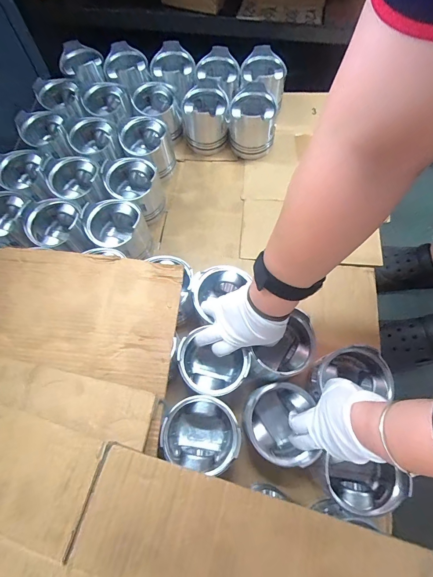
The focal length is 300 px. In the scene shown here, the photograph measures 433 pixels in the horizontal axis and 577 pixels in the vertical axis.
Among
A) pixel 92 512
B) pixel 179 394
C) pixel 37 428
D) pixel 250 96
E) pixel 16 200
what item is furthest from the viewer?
pixel 250 96

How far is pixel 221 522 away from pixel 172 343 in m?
0.220

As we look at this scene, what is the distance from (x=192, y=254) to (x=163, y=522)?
0.438 metres

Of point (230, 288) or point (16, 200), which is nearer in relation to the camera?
point (230, 288)

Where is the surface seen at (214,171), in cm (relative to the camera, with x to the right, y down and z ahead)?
(-0.6, -27.9, 72.4)

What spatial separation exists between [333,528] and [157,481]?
210mm

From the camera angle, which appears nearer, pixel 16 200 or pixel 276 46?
pixel 16 200

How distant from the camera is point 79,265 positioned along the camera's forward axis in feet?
1.619

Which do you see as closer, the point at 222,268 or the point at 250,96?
the point at 222,268

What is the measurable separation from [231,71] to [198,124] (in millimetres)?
223

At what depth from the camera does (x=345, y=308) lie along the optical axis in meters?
0.579

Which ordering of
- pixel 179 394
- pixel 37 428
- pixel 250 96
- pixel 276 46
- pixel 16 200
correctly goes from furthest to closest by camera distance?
1. pixel 276 46
2. pixel 250 96
3. pixel 16 200
4. pixel 179 394
5. pixel 37 428

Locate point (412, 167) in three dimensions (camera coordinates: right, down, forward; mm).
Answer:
(146, -90, 224)

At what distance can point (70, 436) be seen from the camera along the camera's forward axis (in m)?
0.380

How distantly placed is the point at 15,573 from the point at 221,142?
79.4 centimetres

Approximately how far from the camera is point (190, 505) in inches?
13.83

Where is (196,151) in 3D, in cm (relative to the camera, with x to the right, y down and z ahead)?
(-4.9, -33.3, 73.4)

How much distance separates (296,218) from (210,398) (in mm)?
291

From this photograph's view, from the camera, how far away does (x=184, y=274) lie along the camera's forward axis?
484mm

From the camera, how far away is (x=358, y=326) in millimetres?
559

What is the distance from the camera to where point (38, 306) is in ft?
1.533

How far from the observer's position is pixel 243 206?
67.3 cm

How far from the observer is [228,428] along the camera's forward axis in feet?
1.548
